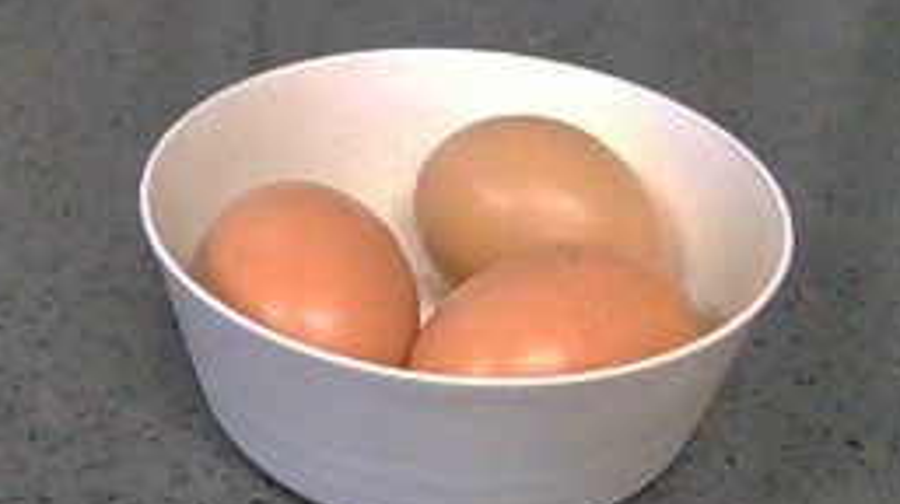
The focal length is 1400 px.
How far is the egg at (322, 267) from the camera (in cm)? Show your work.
Physical size ≈ 4.2 cm
Edges: (217, 215), (417, 315)
Size in pixels = √((417 - 217)² + (315 - 215)²) = 224 px
Distance from the camera = focal length · physical size / size in pixels = 1400 · 4.2 / 224 = 26.2 cm
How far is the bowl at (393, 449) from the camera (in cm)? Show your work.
Physical size ≈ 10.3 cm
Edges: (169, 294), (772, 294)
Size in pixels = 772 - 169 = 603 px
Distance from the camera = focal length · physical size / size in pixels = 1400 · 10.3 / 603 = 23.9 cm
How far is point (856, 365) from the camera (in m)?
0.295
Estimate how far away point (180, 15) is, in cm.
45.2
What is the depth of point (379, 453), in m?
0.229
